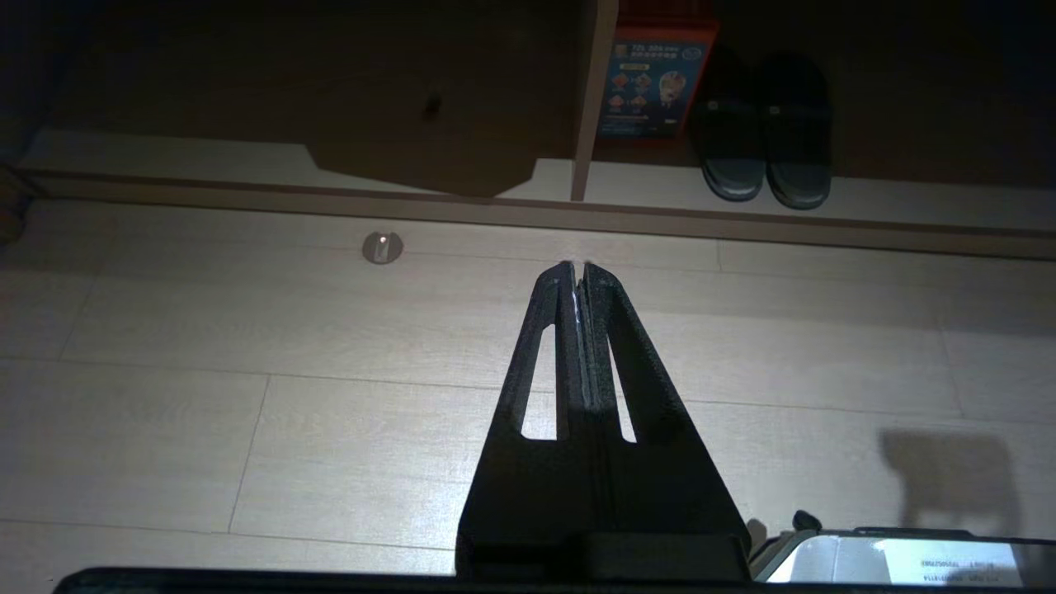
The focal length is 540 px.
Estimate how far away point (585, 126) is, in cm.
61.6
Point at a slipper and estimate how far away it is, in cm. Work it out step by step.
Location: (789, 79)
Edge pixels: (762, 136), (831, 126)
Size in the image = √((831 - 762)² + (136 - 126)²) = 70 px
True size ≈ 10.3 cm
Distance = focal length × true size / size in the image = 540 × 10.3 / 70 = 79.5 cm
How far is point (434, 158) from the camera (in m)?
0.77
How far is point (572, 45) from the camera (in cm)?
85.9
